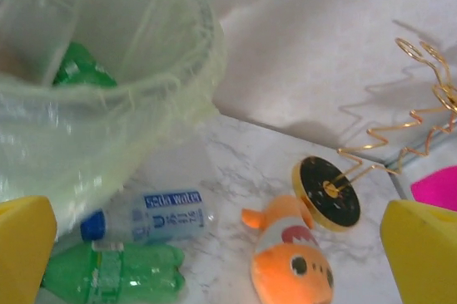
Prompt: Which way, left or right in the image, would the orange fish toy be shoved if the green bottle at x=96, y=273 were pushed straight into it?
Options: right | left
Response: right

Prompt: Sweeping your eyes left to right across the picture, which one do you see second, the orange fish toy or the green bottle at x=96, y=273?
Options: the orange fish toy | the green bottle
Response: the orange fish toy

